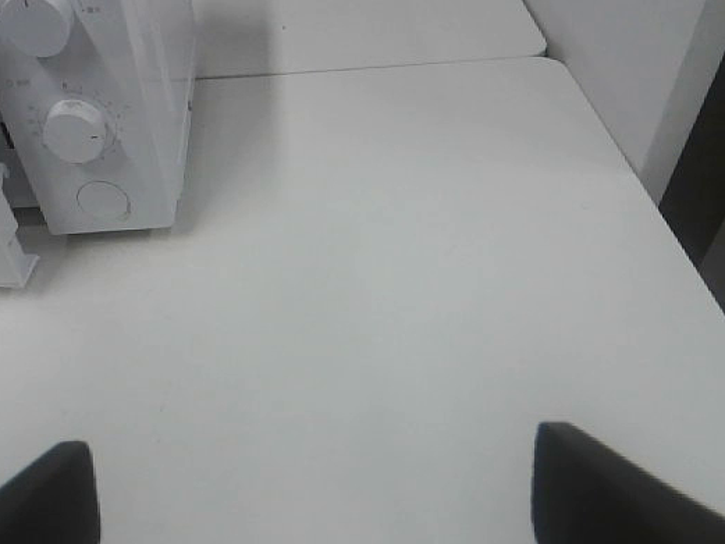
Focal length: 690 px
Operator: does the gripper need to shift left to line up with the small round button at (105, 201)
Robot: Yes.
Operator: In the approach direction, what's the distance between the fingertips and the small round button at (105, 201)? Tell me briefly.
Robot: The small round button at (105, 201) is 15.7 inches ahead.
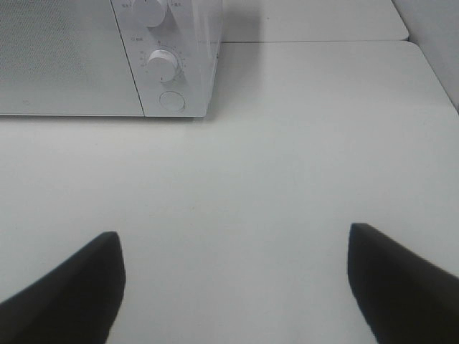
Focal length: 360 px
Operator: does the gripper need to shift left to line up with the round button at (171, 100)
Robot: Yes.
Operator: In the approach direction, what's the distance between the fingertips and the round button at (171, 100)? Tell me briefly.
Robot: The round button at (171, 100) is 16.2 inches ahead.
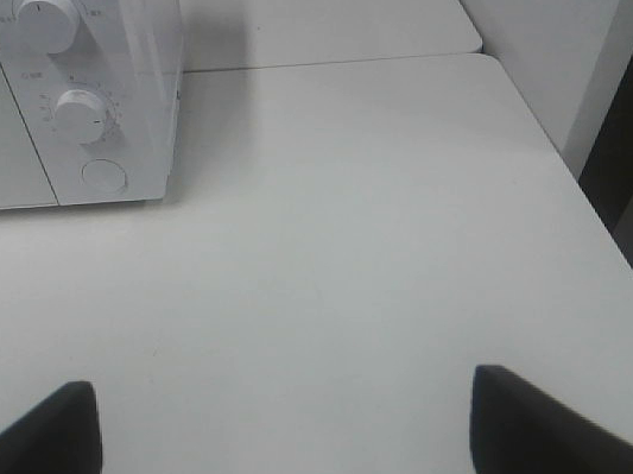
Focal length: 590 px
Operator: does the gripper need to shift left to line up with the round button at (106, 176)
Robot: Yes.
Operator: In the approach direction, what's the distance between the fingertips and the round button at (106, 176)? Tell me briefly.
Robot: The round button at (106, 176) is 15.7 inches ahead.
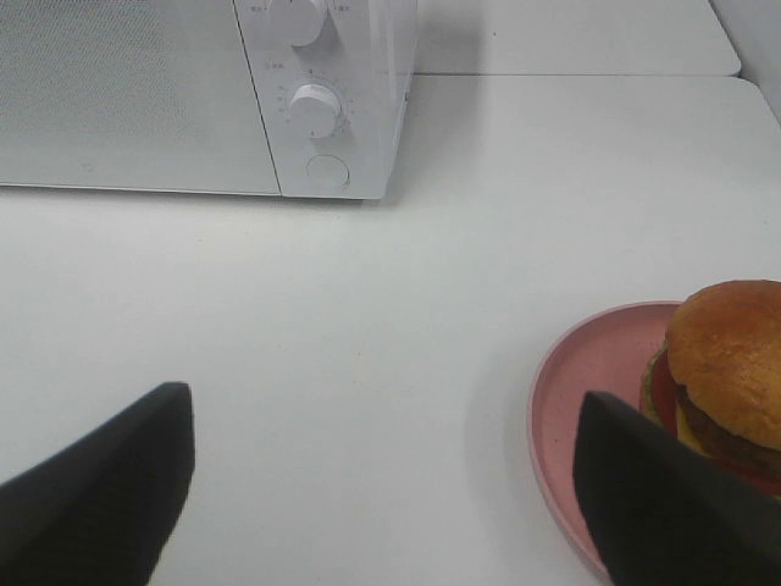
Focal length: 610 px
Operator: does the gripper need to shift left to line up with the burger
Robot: No.
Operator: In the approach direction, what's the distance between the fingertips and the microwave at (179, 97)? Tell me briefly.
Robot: The microwave is 15.7 inches ahead.
